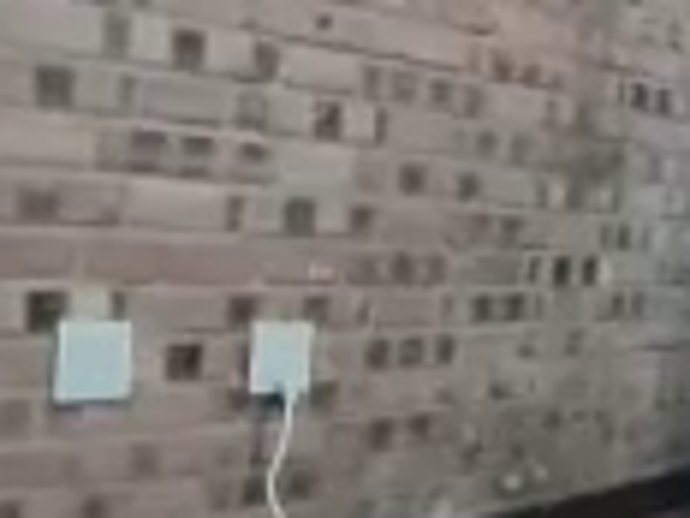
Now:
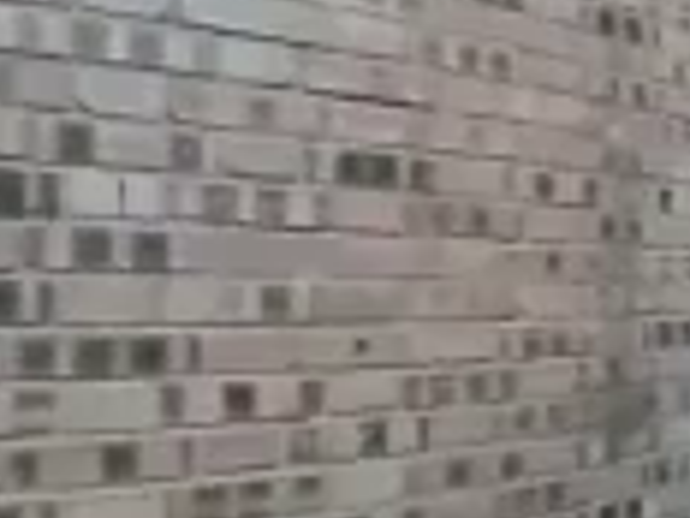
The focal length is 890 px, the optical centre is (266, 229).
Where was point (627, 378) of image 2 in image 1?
[596, 128]
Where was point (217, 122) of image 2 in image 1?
out of view
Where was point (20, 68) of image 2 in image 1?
out of view
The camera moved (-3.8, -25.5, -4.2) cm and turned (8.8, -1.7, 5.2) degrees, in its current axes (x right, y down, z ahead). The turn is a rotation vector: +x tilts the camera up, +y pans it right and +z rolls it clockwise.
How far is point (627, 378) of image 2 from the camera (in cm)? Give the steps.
Same point in image 1: (596, 128)
Lens distortion: too large to triangulate
Estimated depth ≈ 147.1 cm
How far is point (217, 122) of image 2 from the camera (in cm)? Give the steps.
Same point in image 1: out of view, so can't triangulate
Estimated depth ≈ 108.5 cm
